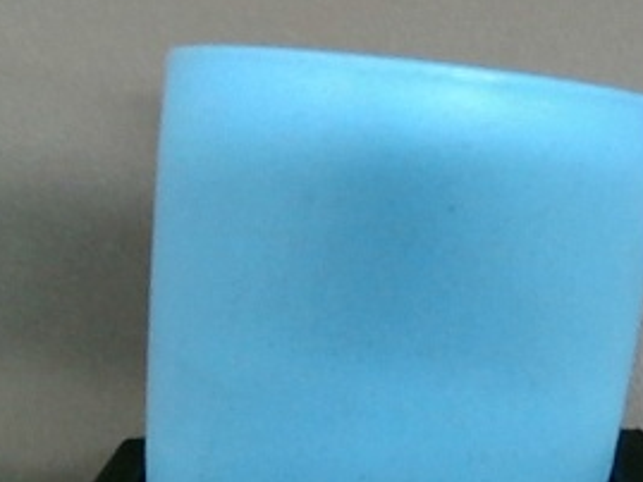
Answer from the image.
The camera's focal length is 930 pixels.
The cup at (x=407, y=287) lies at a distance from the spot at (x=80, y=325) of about 10.0 cm.
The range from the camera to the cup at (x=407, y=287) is 11.1 cm.
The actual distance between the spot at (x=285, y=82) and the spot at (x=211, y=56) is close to 1.2 cm.
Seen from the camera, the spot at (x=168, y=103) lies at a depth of 12.8 cm.
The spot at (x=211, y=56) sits 11.6 cm from the camera.
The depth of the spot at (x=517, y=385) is 11.7 cm.
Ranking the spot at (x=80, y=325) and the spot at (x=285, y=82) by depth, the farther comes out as the spot at (x=80, y=325).
